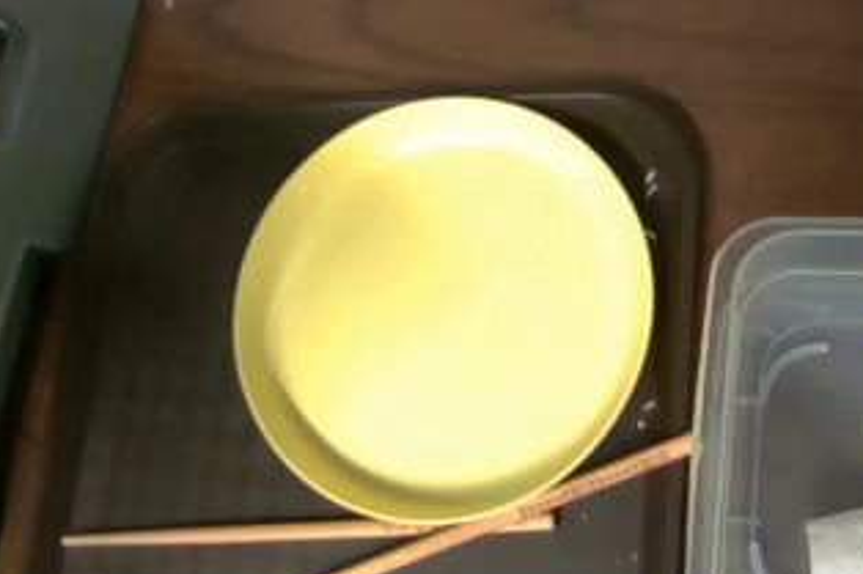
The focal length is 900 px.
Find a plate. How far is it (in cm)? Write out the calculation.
Position in the image: (446, 292)
Edge pixels: (443, 100), (443, 523)
Size in pixels = 523 - 100 = 423 px
Actual size ≈ 18.4 cm
Depth = focal length · actual size / size in pixels = 900 · 18.4 / 423 = 39.1 cm
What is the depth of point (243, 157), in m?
0.450
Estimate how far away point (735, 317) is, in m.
0.318
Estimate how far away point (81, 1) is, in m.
0.461
